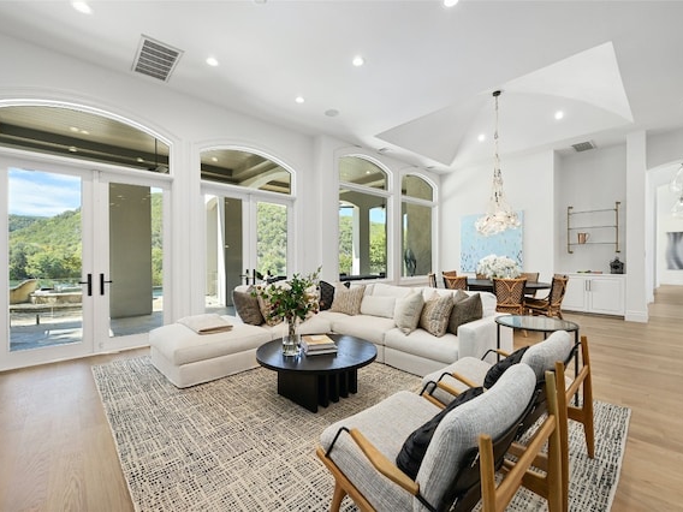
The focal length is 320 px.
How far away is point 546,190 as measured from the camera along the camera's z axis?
7070 millimetres

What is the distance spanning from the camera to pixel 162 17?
10.3 ft

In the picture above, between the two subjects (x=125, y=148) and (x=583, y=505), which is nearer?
(x=583, y=505)

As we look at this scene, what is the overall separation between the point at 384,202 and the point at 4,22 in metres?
6.33

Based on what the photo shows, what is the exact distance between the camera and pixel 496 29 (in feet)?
10.5

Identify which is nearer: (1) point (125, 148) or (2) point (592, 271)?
(1) point (125, 148)

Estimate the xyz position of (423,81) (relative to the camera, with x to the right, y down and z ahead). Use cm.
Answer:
(109, -232, 419)

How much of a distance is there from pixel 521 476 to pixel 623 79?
5391mm

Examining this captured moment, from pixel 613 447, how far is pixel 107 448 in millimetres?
3453

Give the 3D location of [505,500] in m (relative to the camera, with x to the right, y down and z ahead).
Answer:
(0.58, 0.86, 1.11)

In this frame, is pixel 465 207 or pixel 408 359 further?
pixel 465 207

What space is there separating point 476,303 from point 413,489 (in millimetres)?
2681

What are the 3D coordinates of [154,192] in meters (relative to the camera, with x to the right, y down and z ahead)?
(-2.70, -0.91, 4.59)

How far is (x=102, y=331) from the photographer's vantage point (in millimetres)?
4154

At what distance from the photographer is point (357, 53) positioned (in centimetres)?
364

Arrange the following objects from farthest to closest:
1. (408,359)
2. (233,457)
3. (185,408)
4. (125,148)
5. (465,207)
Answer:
1. (465,207)
2. (125,148)
3. (408,359)
4. (185,408)
5. (233,457)

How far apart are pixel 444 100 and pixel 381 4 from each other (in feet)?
6.86

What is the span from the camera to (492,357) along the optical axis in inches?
129

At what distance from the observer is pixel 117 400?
283cm

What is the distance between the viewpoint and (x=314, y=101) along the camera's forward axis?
4810mm

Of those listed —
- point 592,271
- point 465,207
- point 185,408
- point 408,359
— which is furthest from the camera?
point 465,207

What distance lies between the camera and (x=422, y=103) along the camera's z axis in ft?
15.8

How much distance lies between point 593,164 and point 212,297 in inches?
329
